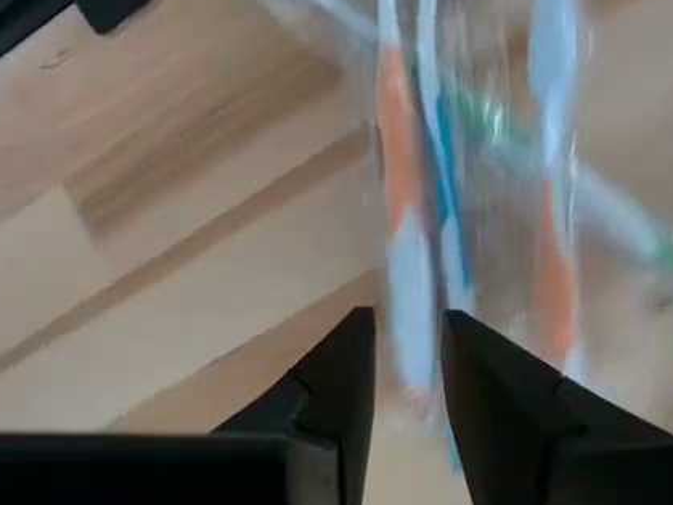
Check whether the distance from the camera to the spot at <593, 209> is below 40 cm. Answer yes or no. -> yes
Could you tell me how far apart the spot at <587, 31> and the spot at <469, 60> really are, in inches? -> 1.5 in
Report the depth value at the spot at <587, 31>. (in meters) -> 0.157 m
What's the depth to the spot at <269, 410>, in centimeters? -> 6.4 cm
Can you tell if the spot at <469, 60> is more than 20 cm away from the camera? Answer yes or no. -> no
